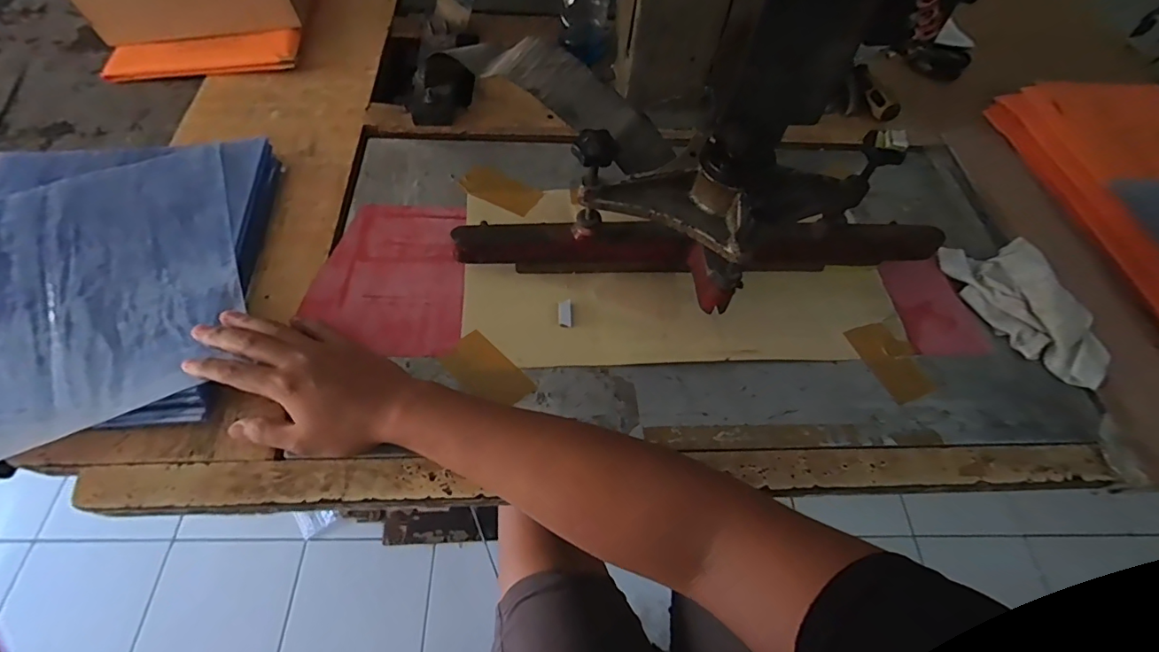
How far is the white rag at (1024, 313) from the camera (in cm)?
52.0
